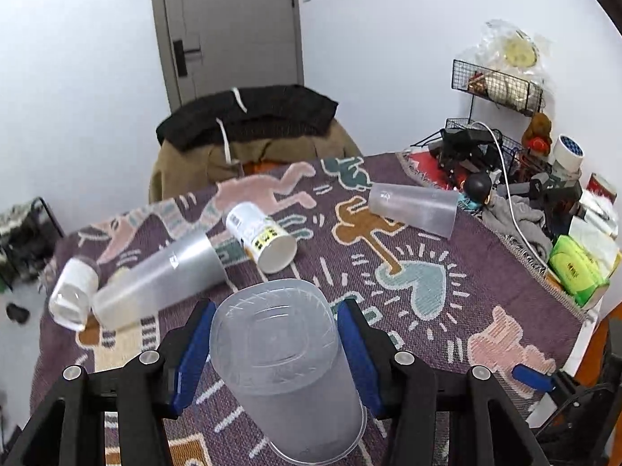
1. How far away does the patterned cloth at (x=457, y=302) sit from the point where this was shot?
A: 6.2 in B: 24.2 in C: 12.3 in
C
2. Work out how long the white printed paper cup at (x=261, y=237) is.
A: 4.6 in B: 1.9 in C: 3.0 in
A
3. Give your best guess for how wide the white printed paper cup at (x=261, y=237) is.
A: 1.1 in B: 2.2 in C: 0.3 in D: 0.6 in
B
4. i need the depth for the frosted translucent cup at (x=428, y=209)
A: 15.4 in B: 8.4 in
A
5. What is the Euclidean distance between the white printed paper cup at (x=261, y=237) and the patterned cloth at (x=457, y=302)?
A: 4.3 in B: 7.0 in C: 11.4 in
C
